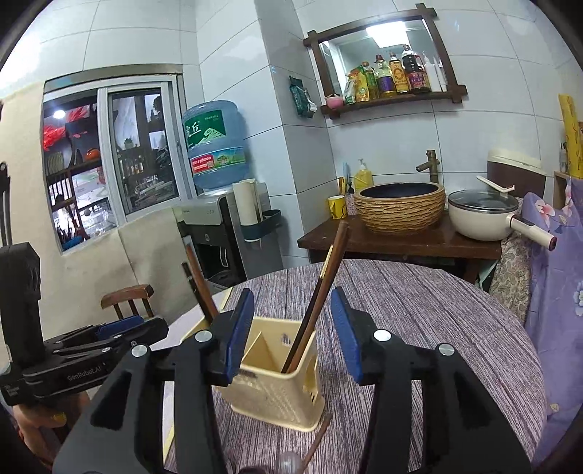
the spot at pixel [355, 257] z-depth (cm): 81.7
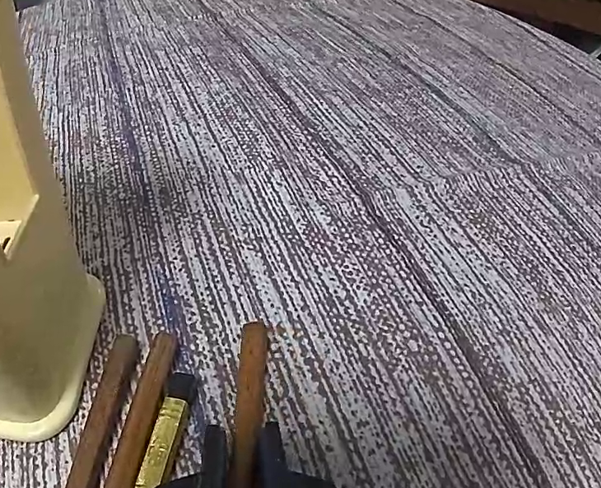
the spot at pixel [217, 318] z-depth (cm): 15.5
